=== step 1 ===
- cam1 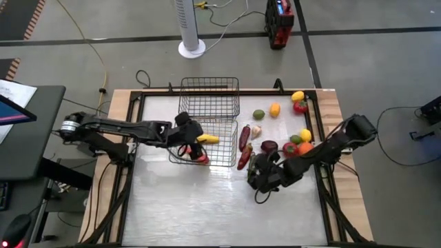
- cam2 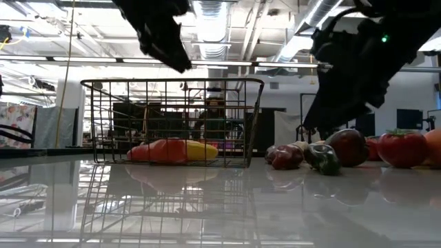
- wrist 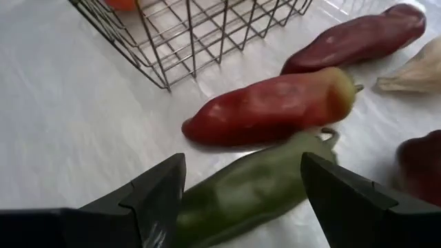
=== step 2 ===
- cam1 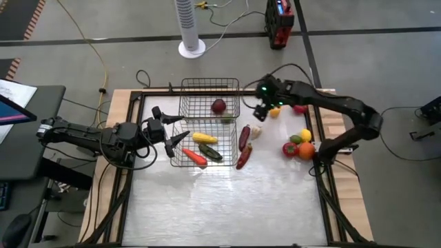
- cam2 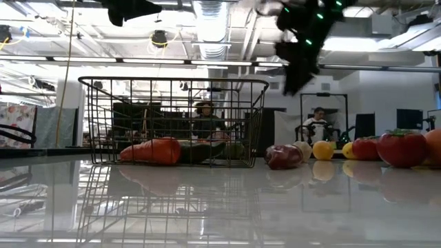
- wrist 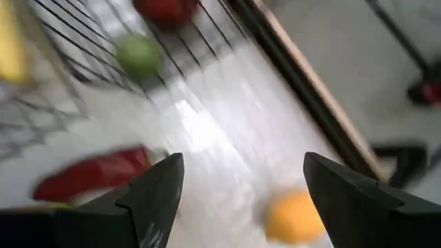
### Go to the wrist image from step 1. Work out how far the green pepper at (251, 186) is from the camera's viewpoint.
13.0 centimeters

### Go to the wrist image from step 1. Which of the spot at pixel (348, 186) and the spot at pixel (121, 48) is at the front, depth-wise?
The spot at pixel (348, 186)

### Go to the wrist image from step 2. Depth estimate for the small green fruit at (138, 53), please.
24.7 centimeters

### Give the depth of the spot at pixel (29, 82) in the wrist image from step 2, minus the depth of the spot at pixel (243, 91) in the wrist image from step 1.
10.2 centimeters

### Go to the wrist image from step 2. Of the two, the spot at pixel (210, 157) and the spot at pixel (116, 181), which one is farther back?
The spot at pixel (210, 157)

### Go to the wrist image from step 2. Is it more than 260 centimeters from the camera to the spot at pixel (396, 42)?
No

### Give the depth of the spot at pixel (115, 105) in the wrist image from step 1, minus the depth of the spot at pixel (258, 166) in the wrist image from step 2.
-8.4 centimeters

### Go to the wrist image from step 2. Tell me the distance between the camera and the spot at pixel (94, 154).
25.6 centimeters

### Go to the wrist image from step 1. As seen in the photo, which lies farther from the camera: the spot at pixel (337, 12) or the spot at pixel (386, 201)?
The spot at pixel (337, 12)

